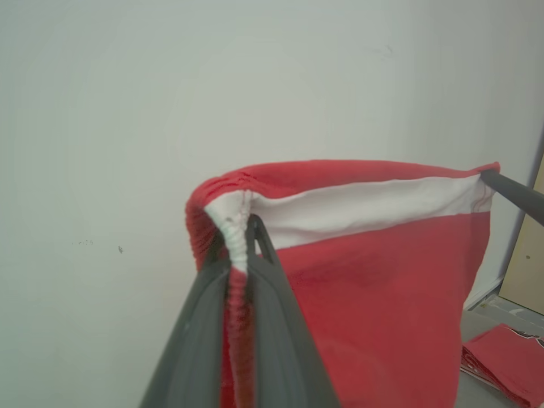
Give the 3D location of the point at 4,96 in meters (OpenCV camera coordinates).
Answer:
(-0.248, -0.102, 0.221)

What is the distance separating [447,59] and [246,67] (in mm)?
502

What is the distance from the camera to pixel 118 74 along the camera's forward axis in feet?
0.90

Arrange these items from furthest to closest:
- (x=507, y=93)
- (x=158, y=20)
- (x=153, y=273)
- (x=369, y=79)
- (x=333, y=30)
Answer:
1. (x=507, y=93)
2. (x=369, y=79)
3. (x=333, y=30)
4. (x=153, y=273)
5. (x=158, y=20)

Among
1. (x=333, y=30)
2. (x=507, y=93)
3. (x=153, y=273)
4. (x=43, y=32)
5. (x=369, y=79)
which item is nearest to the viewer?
(x=43, y=32)

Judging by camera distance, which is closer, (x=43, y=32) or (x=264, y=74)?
(x=43, y=32)

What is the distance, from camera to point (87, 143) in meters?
0.27

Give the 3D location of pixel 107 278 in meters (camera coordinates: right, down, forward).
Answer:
(-0.202, 0.092, 0.312)

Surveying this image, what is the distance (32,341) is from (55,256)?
107 mm

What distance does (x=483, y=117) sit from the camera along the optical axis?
79.3cm

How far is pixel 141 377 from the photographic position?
0.37m

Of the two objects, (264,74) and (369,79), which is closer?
(264,74)

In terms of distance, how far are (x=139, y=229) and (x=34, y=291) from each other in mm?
133

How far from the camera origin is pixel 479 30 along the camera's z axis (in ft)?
2.19

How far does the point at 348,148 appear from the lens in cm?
51.8

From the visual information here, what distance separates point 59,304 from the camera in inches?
11.09

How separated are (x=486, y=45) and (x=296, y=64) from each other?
1.935 feet

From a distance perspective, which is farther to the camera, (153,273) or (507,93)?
(507,93)

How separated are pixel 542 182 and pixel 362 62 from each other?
110.5cm

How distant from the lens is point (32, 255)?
0.26 meters

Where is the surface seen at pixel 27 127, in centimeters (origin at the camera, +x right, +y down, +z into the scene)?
(-23.9, -7.7, 23.7)

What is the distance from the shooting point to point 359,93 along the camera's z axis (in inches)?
19.47

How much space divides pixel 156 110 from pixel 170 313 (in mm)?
276
